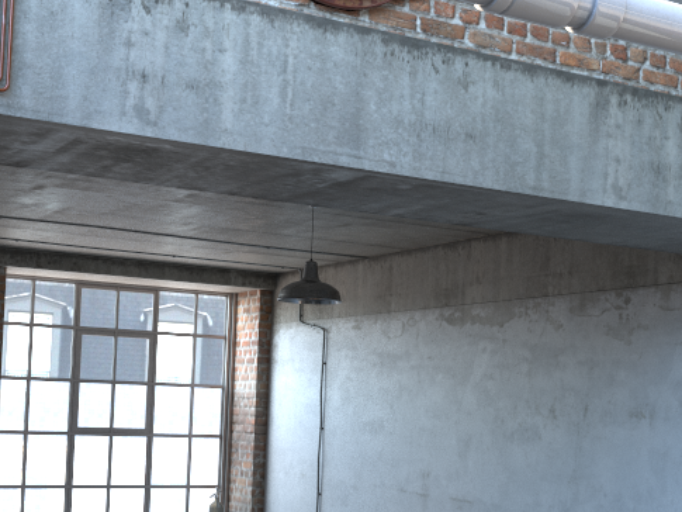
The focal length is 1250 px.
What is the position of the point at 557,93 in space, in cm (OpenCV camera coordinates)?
(111, -83, 639)

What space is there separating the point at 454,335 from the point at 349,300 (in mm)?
2077

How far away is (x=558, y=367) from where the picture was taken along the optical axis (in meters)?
9.85

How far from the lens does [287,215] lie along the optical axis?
10.4 metres

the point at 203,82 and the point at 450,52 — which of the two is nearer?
the point at 203,82

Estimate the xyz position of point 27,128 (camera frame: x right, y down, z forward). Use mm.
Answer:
(-1287, -519, 5298)

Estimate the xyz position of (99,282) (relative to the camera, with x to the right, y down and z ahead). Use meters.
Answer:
(-2.76, 0.31, 14.53)

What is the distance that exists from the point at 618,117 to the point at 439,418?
5267mm

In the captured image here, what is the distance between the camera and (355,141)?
580cm

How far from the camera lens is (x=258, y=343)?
14.6 meters

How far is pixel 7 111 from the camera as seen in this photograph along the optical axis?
16.6 feet

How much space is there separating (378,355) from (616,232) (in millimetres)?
5309

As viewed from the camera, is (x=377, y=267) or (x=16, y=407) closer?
(x=377, y=267)

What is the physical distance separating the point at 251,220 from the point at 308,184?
444 cm

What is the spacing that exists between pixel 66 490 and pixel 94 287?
2323 mm

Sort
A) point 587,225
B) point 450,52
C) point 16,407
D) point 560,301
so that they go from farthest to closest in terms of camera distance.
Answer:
point 16,407, point 560,301, point 587,225, point 450,52

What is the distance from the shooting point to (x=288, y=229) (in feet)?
36.6

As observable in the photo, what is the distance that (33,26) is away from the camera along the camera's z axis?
16.9ft

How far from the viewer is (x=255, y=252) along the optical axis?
12.8 m

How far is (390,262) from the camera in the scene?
12388mm

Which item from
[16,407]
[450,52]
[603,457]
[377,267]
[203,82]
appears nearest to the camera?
[203,82]

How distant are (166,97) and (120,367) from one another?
961cm

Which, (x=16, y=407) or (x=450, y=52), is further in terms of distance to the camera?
(x=16, y=407)
